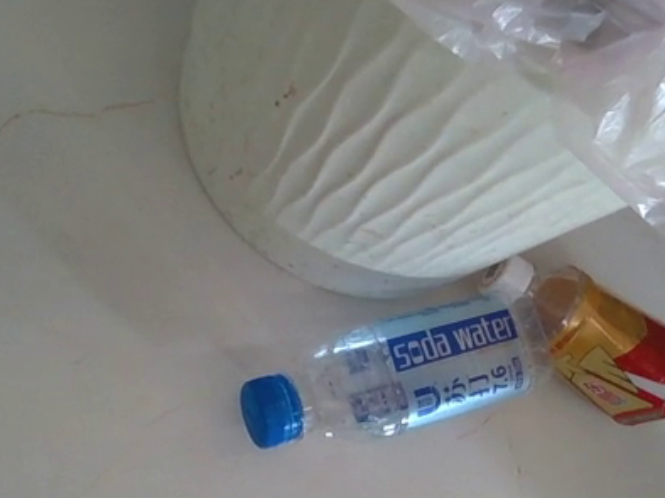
From the viewpoint of someone standing in front of the camera but facing away from the lens, on which side, left or right, does the blue cap seen at (272, 405) sit relative to the bottle seen at (389, 378)?
left
Which side of the blue cap seen at (272, 405) is the bottle seen at (389, 378) on, left or right?
right
